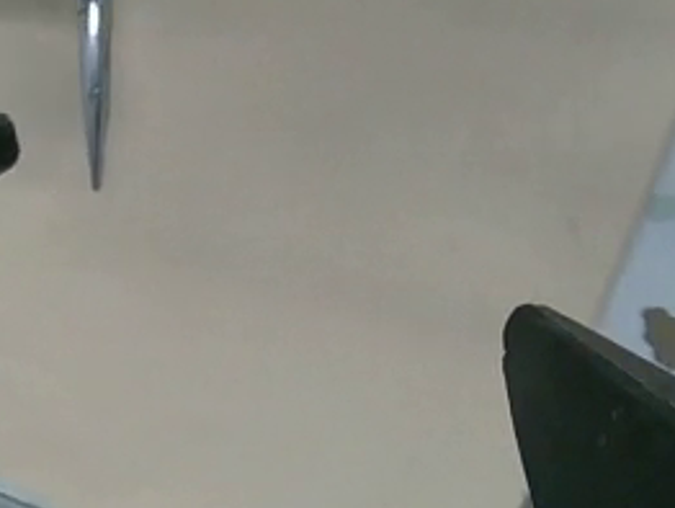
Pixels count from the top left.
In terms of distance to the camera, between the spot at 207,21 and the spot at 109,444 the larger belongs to the spot at 109,444.
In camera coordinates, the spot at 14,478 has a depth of 39.1 cm.
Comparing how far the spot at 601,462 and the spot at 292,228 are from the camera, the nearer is the spot at 601,462.
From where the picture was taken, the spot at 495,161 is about 25.0 cm away.
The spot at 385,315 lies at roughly 28.4 cm from the camera.
